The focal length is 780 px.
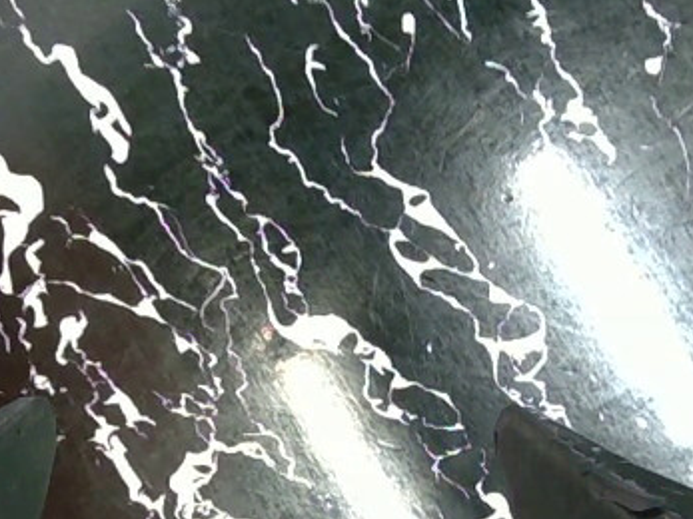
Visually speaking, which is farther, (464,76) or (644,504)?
(464,76)

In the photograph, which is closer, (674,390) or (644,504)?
(644,504)

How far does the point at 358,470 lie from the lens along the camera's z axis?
0.310 m

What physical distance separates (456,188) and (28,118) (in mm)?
173

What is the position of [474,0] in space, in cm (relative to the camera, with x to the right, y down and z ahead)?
(4.7, -9.5, 30.0)

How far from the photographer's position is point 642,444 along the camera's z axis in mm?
304

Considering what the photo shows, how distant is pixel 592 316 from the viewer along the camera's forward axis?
30.3cm

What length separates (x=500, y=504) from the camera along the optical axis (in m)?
0.308

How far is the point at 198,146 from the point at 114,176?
0.037 m

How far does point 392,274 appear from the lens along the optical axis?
30.6cm

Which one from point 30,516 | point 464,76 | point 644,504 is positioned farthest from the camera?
point 464,76

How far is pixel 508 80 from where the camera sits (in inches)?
11.85

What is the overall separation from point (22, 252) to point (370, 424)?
159 mm

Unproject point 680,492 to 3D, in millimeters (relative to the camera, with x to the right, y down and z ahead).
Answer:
(43, 30, 101)

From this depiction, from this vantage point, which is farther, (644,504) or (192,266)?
(192,266)

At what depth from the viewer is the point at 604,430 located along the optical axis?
0.304 m

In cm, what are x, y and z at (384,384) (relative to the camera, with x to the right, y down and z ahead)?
(1.5, 5.0, 30.8)

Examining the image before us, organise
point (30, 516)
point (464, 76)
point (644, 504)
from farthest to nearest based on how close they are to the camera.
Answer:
1. point (464, 76)
2. point (30, 516)
3. point (644, 504)

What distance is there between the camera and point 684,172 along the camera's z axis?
29.9cm

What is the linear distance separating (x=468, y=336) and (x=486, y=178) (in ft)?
0.199

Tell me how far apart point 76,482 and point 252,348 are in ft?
0.318

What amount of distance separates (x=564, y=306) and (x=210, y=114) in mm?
155

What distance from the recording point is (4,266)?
315mm
